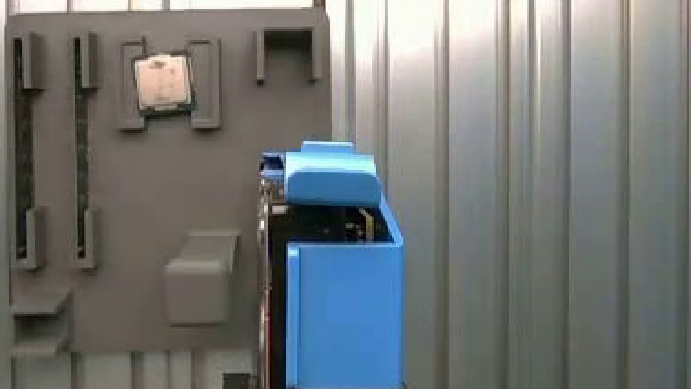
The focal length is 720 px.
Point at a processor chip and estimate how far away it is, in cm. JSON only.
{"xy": [165, 81], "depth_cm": 44.8}
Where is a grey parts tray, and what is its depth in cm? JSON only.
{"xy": [144, 114], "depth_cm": 45.1}
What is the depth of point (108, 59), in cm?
45.7
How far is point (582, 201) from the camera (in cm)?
47.1
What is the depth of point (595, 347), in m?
0.472
